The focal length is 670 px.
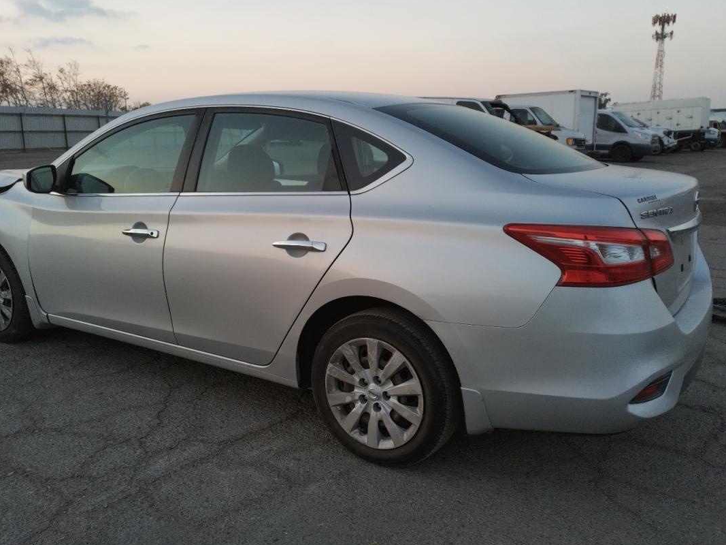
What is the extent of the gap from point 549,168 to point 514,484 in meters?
1.37

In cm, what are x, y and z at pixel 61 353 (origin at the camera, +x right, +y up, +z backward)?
(-199, -53, -435)

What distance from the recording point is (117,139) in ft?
12.6

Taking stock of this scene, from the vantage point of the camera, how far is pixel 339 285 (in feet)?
9.31

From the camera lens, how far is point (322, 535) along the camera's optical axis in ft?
8.21

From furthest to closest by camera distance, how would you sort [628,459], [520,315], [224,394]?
[224,394]
[628,459]
[520,315]

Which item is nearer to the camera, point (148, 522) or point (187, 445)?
point (148, 522)

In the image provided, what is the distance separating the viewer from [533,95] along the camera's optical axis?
2507cm

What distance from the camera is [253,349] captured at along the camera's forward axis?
10.6ft

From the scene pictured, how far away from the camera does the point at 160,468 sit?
9.68 feet

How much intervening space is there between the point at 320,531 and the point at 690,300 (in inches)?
71.6

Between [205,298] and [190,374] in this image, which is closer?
[205,298]

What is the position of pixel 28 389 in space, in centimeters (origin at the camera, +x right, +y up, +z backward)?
(-191, -67, -377)

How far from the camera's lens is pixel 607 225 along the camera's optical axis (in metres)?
2.45

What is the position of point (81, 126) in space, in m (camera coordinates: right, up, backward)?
(-16.88, 8.74, -39.74)

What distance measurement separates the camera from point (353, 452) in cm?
304

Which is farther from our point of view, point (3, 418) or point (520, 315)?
point (3, 418)

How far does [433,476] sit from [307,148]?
1.59 metres

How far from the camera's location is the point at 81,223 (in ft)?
12.5

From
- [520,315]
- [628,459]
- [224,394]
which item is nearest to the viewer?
[520,315]

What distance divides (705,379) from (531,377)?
79.4 inches

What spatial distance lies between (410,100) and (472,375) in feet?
5.18

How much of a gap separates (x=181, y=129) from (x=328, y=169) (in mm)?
1026
